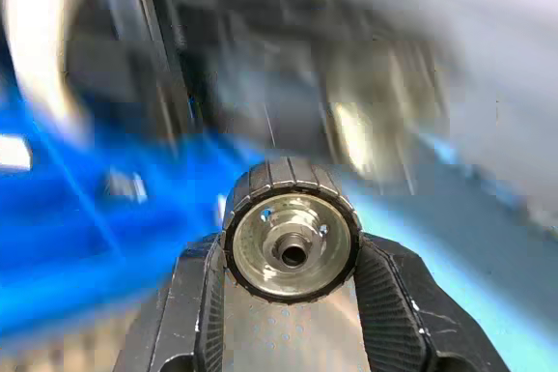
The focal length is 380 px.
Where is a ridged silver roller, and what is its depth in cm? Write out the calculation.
Position in the image: (291, 240)
Edges: (291, 157), (291, 300)
Span in the image = 300 - 157 = 143 px
Real span ≈ 3.7 cm
Distance from the camera = focal length * real span / span in the image = 380 * 3.7 / 143 = 9.8 cm
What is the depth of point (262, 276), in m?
0.095
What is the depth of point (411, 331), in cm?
6.1
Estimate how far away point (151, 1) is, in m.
0.080
